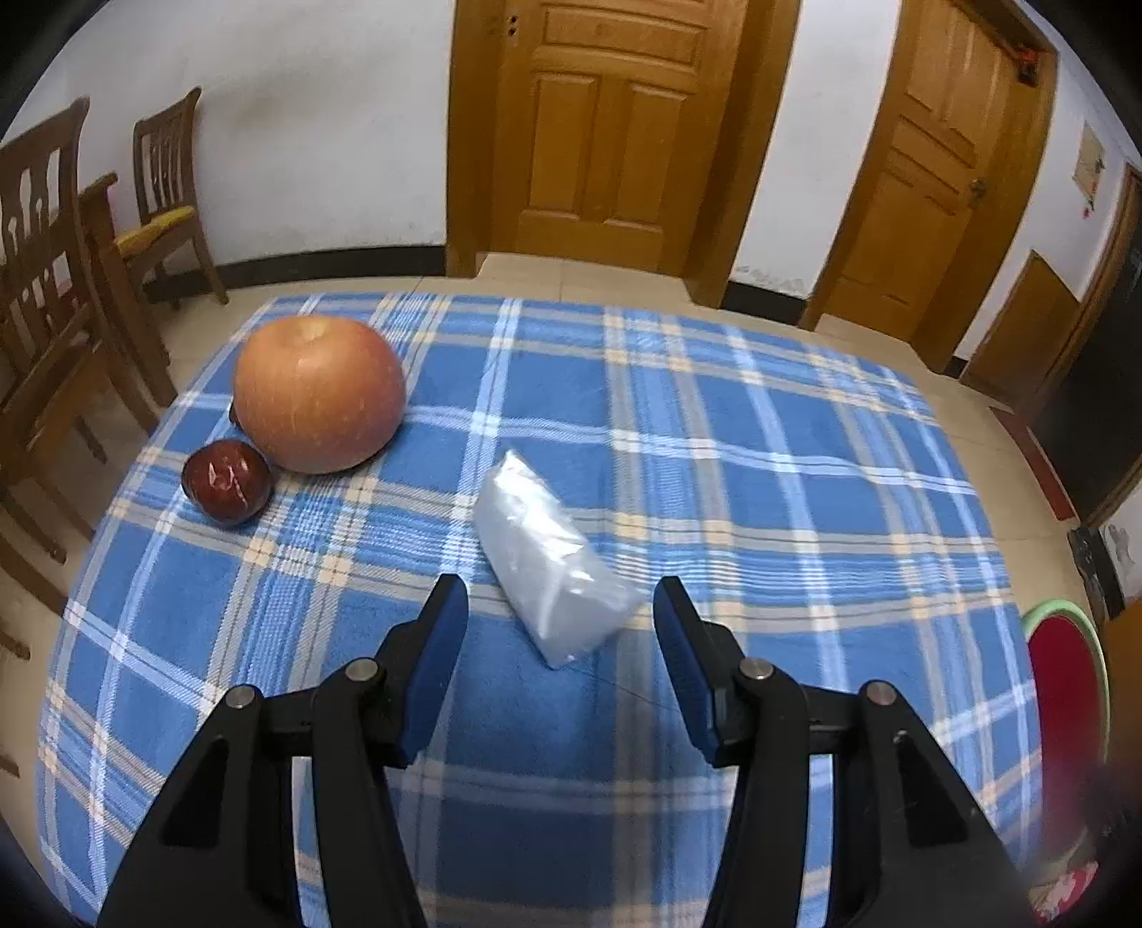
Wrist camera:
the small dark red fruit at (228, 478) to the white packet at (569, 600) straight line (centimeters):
14.1
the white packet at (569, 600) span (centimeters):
6.2
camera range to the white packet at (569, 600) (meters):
0.123
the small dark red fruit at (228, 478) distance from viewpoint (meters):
0.137
